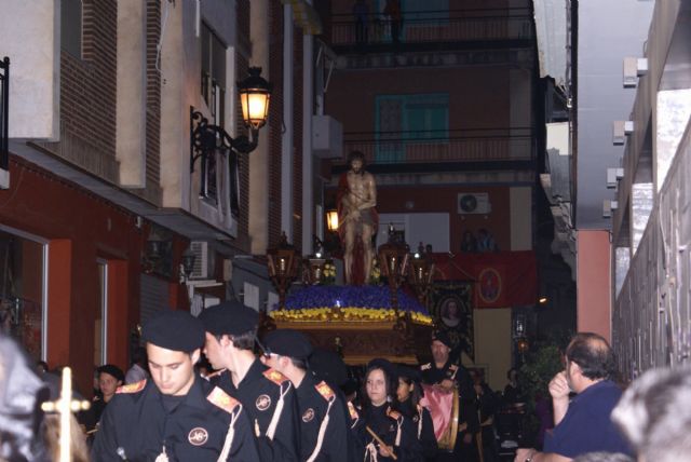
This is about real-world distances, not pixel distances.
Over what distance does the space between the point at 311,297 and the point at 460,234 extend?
945 inches

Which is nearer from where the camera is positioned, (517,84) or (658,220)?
(658,220)

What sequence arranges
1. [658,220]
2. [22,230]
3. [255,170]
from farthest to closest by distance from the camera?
[255,170] > [22,230] > [658,220]

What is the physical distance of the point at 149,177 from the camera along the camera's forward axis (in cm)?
2145

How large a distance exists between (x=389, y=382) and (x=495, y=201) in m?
33.9

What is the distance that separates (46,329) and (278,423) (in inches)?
412

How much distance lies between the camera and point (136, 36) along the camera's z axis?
2072 cm

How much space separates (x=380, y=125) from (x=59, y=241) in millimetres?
30391

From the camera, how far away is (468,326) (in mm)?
43156

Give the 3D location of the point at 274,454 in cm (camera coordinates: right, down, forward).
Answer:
(-42, 132, 915)

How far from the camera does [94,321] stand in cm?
2055

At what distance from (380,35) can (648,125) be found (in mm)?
36621

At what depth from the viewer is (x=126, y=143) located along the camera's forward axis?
20266 mm

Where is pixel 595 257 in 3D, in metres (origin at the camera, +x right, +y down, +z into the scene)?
(4.08, 0.43, 25.31)

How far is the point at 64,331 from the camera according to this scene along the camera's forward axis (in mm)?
19172

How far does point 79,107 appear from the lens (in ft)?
60.6

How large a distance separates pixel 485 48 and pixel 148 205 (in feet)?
88.6

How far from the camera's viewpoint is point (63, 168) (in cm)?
1817

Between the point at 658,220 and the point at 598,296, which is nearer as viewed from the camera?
the point at 658,220

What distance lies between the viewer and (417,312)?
24375 mm

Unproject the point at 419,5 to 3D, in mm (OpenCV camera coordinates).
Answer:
(2366, -7201, 49625)

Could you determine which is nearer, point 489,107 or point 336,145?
point 336,145

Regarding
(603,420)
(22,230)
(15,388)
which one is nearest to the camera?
(15,388)
